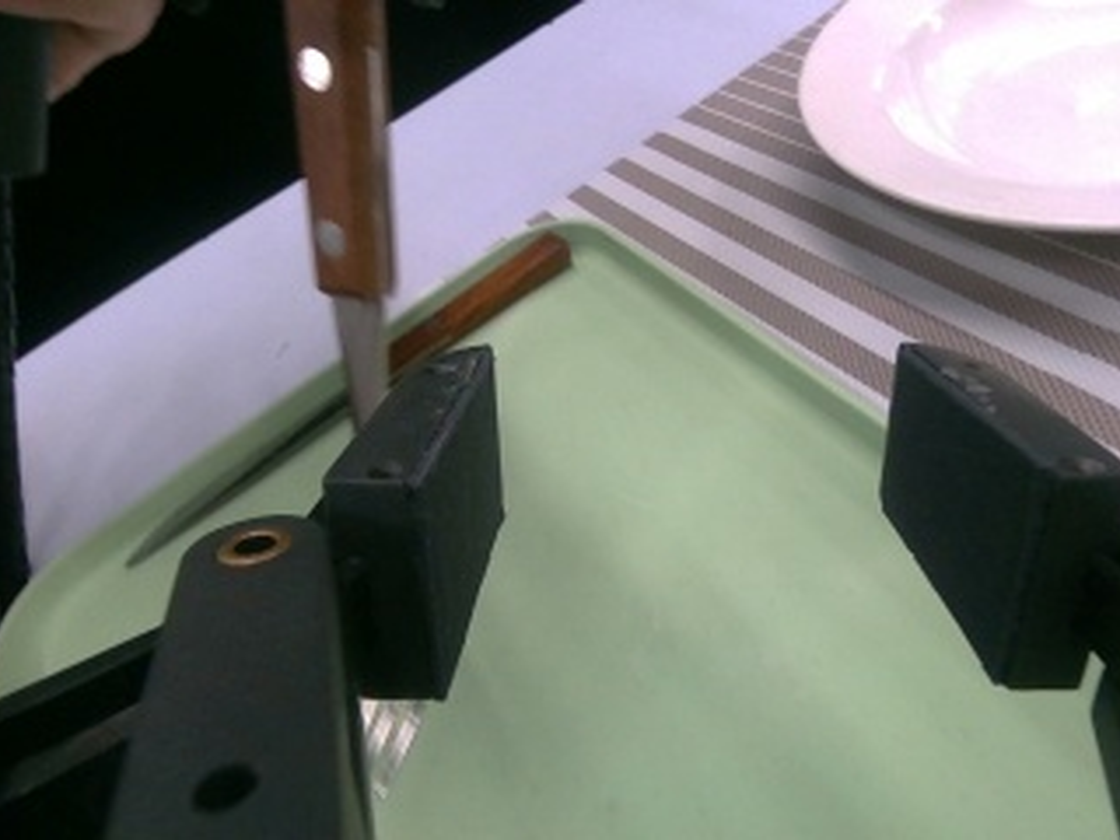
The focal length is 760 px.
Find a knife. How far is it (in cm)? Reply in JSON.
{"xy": [344, 64], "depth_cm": 11.9}
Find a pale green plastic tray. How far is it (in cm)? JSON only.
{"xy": [719, 684], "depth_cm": 18.6}
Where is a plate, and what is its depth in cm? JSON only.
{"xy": [1058, 113], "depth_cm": 26.8}
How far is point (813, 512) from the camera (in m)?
0.206
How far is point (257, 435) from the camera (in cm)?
29.4
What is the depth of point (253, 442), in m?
0.294
